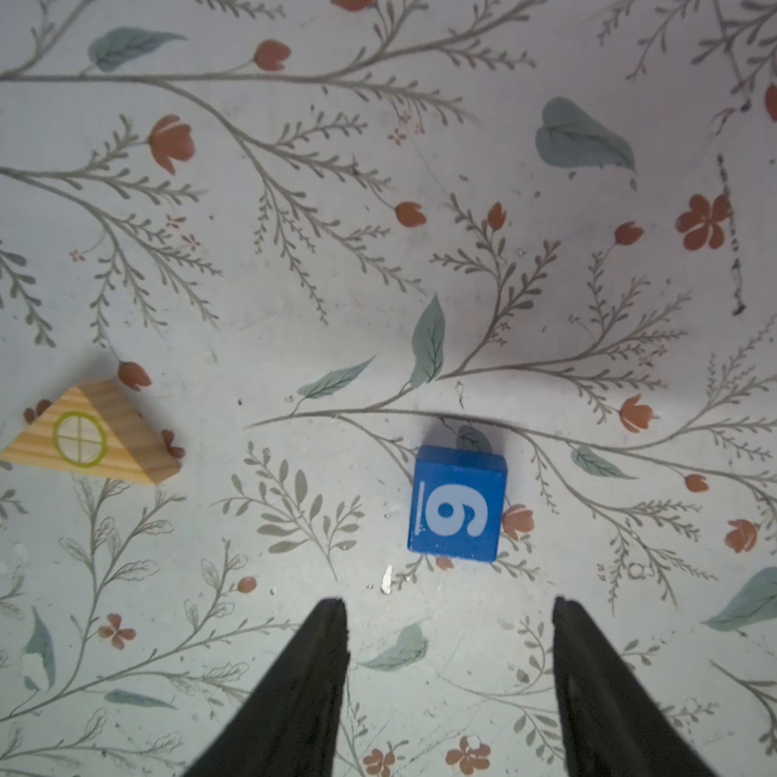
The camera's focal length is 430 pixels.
How far does the tan triangle at column 90, row 434 sit to either side of the jaws? No need to be exact.
Answer:
12 centimetres to the left
How far ahead of the fingertips is the tan triangle at column 90, row 434, measured along the gripper's pointing direction? No need to be exact.
Answer:
6 centimetres
